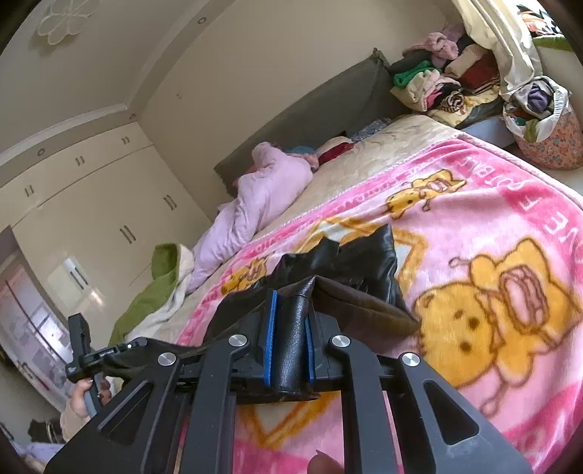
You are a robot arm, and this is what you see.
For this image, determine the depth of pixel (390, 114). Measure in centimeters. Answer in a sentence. From the lens, pixel (390, 114) is about 164.7 centimeters away.
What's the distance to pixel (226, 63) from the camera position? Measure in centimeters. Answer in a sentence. The camera sees pixel (226, 63) at a depth of 196.8 centimeters.
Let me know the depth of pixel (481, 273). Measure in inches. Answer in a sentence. The distance from the camera to pixel (481, 273) is 8.4 inches.
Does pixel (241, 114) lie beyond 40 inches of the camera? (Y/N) Y
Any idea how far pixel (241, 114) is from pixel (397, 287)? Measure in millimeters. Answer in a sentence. Going straight from pixel (241, 114) to pixel (397, 287) covers 2528 millimeters.
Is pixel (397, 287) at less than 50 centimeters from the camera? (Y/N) Y
